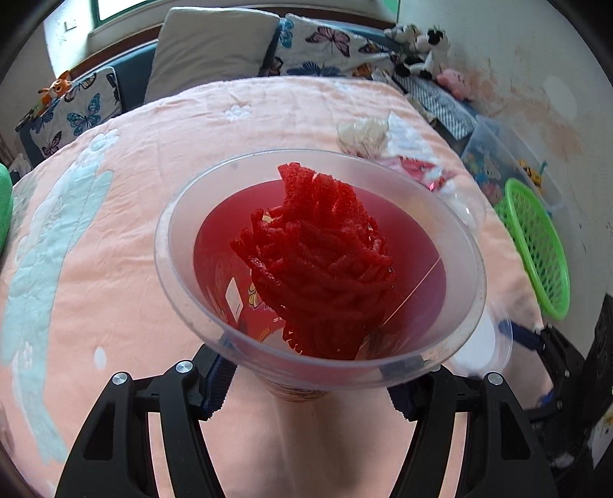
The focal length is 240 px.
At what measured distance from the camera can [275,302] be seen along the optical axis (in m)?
0.07

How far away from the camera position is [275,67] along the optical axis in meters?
0.76

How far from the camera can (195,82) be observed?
0.65 m

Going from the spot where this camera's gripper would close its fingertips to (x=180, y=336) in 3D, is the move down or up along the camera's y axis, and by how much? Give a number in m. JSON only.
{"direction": "down", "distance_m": 0.023}

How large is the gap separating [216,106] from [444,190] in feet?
1.15

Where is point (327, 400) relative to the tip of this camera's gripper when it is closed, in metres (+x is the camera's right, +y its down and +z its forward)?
(0.016, 0.066, 0.018)

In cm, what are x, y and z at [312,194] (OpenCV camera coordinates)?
(0.2, -1.9, 6.5)

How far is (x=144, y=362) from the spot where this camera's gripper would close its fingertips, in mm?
138

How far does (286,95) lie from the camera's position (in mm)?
314

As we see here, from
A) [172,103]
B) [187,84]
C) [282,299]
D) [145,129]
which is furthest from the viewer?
[187,84]

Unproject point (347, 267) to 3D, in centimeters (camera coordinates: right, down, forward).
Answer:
(1.2, 0.2, 6.4)

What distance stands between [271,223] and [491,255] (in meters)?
0.28

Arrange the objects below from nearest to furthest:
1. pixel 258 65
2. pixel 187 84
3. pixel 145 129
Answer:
pixel 145 129 < pixel 187 84 < pixel 258 65

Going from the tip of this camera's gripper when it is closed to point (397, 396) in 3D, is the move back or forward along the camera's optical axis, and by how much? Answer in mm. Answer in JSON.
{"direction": "back", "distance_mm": 55}

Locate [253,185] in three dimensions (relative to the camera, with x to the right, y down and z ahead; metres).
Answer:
(-0.018, -0.026, 0.078)

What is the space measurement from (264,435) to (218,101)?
427 mm

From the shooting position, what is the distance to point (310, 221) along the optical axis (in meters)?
0.07

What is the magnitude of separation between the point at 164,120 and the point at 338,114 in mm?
267

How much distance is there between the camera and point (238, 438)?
0.424 feet

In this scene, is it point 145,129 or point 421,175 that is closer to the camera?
point 421,175

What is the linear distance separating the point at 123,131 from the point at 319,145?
32.8 cm

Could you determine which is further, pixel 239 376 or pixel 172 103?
pixel 172 103

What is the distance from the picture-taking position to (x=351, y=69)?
0.78 metres

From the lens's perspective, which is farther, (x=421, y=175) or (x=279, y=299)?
(x=421, y=175)

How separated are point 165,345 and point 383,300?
0.543ft

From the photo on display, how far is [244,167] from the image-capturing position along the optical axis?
0.253 feet

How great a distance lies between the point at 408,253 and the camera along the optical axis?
3.21 inches
